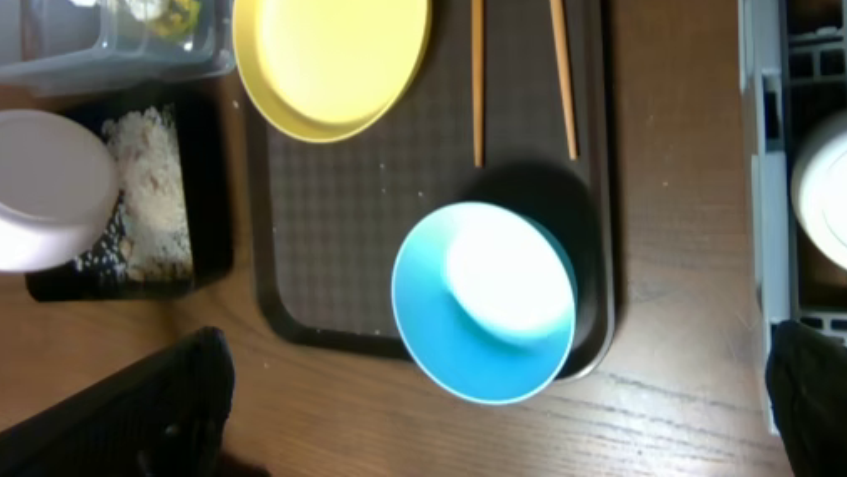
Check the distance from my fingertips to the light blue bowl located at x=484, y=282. Close to 27 centimeters.
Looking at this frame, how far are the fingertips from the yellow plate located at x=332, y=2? About 37 centimeters from the yellow plate located at x=332, y=2.
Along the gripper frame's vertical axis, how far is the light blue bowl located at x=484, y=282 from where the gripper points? The TCP, moving up or down in the gripper's frame to center on the light blue bowl located at x=484, y=282, needs to go 15 centimeters down.
